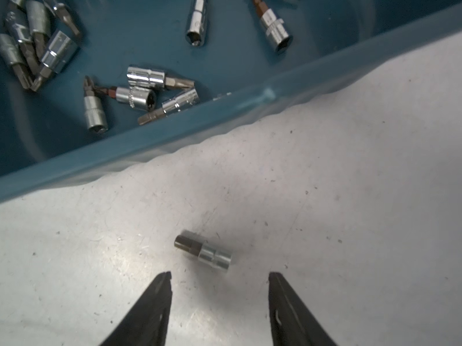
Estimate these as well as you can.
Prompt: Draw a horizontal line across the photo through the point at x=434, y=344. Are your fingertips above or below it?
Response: above

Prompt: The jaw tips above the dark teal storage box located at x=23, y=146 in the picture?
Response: no

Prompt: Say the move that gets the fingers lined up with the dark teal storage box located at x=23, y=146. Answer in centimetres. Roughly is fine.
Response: left 12 centimeters; up 5 centimeters

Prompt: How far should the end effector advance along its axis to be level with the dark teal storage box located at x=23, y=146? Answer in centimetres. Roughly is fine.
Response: about 5 centimeters

